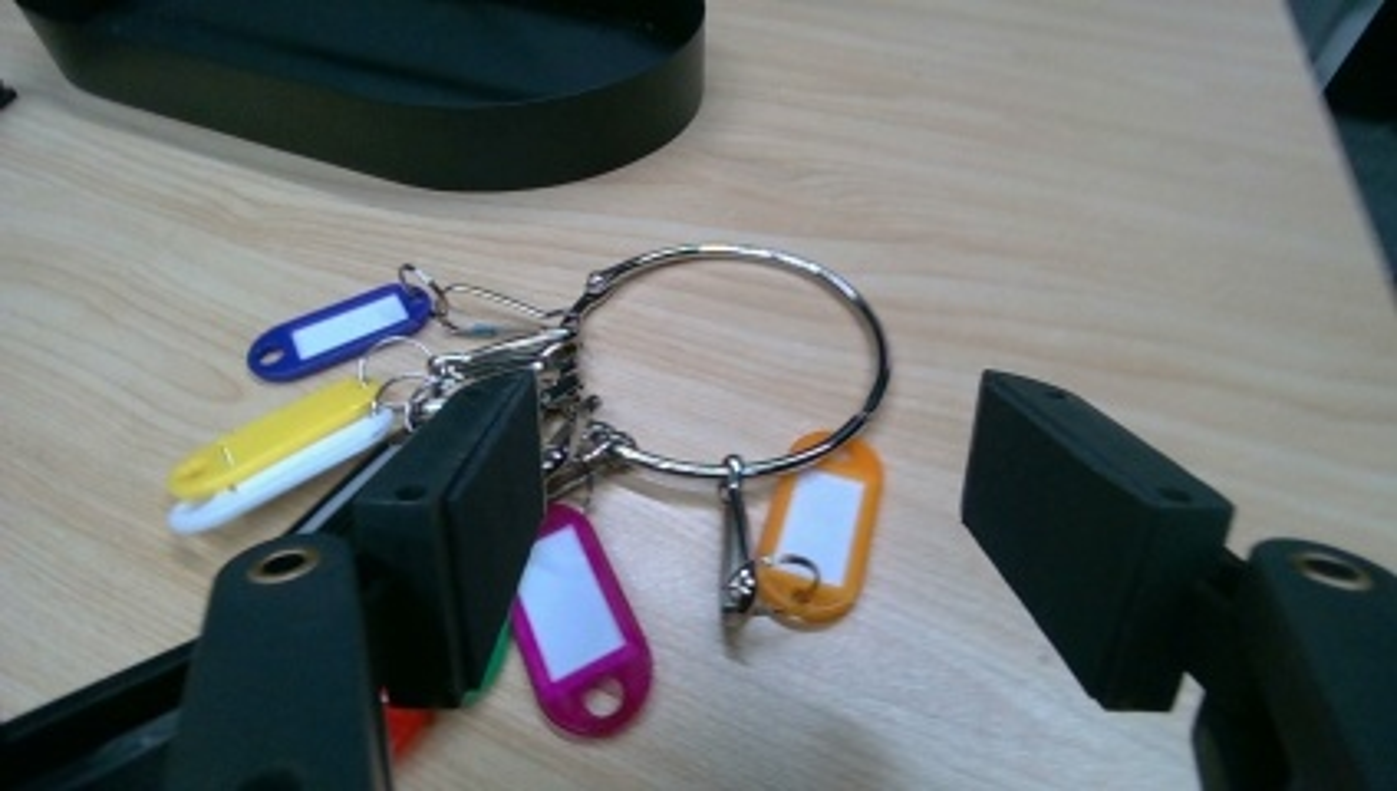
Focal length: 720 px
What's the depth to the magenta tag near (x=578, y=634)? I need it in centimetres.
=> 13.4
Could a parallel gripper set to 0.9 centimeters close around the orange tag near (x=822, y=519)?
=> no
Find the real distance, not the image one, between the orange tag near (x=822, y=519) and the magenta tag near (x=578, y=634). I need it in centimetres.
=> 5.5
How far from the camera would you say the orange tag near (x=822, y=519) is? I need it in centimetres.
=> 15.2
